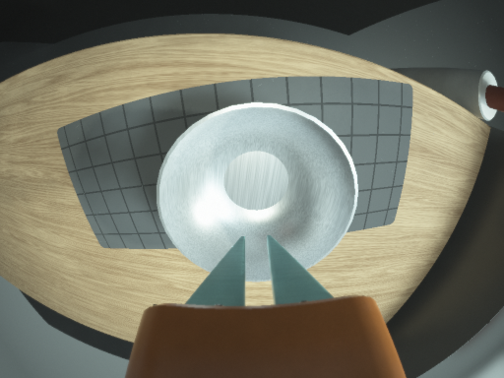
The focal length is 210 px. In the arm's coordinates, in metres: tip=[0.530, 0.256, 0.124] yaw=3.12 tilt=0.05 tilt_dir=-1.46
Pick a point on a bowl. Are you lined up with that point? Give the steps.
Bowl: at (257, 187)
Spot straight below the gripper: (252, 173)
Offset right in the picture ≈ 0.005 m
Offset up in the picture ≈ -0.018 m
Picture right, in the arm's axes = (cos(yaw), sin(yaw)) = (cos(3.12), sin(3.12)) = (-1.000, 0.022)
Picture up, in the arm's axes = (-sin(yaw), cos(yaw)) = (-0.022, -1.000)
Move = offset right × picture right + offset up × picture up = 0.005 × (-1.000, 0.022) + (-0.018) × (-0.022, -1.000) = (-0.005, 0.018) m
Target = tip + move = (0.530, 0.256) + (-0.005, 0.018) = (0.525, 0.274) m
Length of the move = √((-0.005)² + 0.018²) = 0.019 m
Lined up (within 0.02 m)? 0.019 < 0.02, so yes
